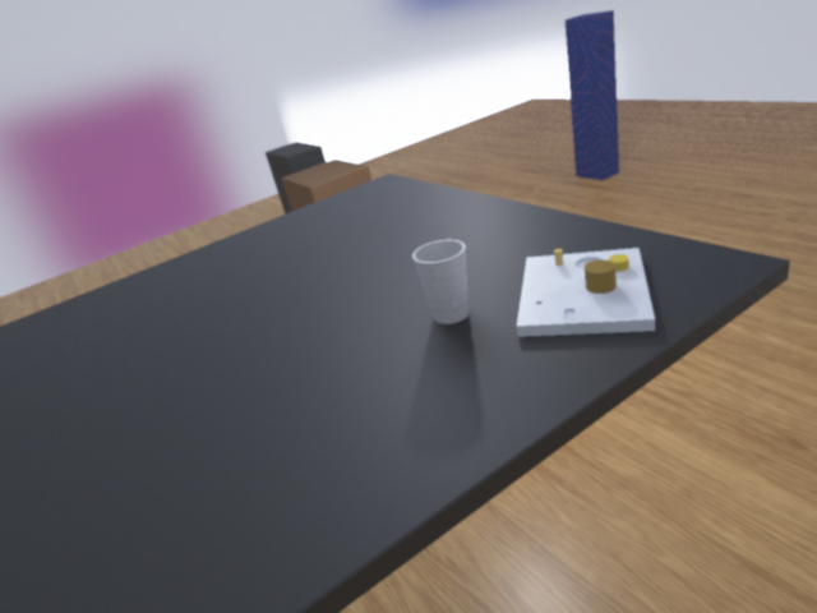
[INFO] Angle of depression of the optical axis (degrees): 28
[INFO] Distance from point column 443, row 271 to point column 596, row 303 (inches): 7
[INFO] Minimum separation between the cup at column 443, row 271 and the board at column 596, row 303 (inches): 3
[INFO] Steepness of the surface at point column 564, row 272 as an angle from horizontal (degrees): 0
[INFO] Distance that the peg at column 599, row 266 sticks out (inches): 1
